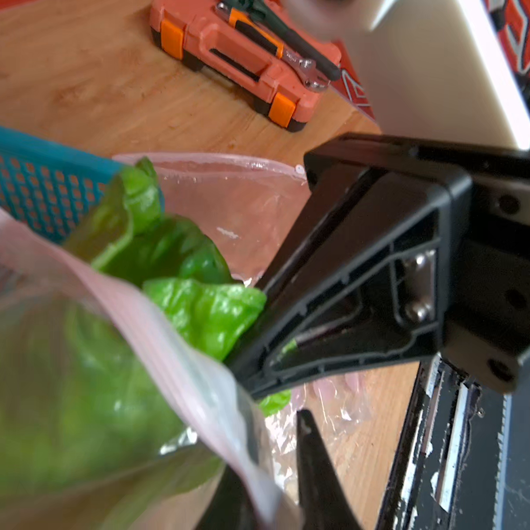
Query: Compute the depth of the perforated blue plastic basket near (43, 179) in camera coordinates.
A) 0.24m
B) 0.14m
Result: A
Query: Do we move right or left to line up with the perforated blue plastic basket near (43, 179)?
A) left
B) right
Result: A
Query: In the picture from the camera on the wrist, what's the up/down difference between the perforated blue plastic basket near (43, 179) and the gripper's direction line?
A) up by 0.03m
B) down by 0.03m
Result: A
